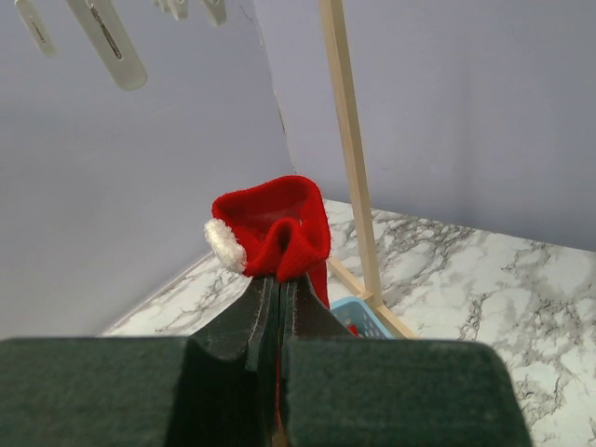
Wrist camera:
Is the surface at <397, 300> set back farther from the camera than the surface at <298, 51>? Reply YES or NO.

NO

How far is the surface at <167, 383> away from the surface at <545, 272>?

62 cm

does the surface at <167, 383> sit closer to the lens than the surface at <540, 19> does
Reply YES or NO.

YES

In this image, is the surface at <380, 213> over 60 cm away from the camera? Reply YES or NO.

YES

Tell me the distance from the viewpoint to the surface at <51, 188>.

53 cm

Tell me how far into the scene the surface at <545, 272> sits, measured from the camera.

53 cm

